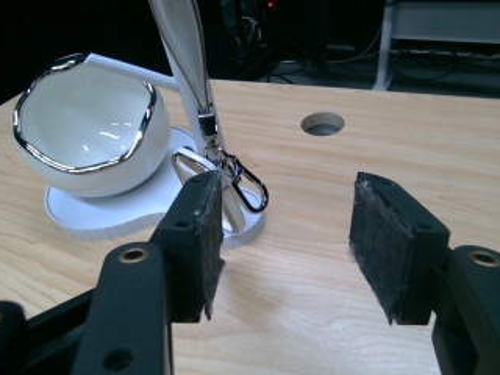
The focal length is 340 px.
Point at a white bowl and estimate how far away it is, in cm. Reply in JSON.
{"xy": [91, 128], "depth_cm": 35.5}
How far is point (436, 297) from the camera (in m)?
0.074
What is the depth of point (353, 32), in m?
1.915
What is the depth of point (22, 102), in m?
0.303
